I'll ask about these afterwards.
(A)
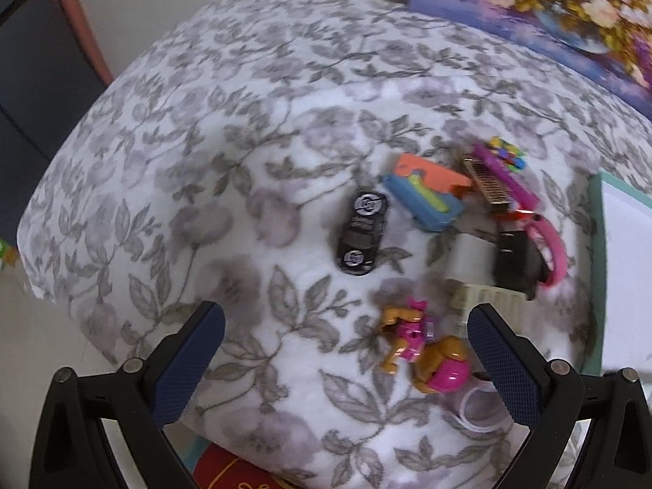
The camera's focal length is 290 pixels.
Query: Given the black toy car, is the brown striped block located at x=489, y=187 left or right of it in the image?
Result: right
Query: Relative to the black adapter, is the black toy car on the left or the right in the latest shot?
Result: left
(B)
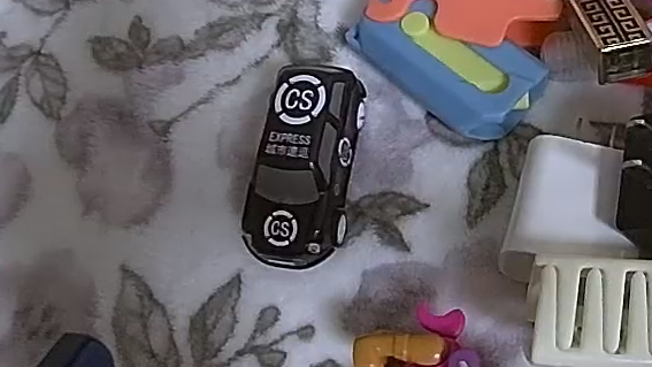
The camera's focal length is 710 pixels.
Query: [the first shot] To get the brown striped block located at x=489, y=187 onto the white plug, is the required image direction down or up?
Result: down
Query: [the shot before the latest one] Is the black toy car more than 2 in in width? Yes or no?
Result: no
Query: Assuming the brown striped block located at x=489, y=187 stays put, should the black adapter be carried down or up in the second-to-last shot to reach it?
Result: up
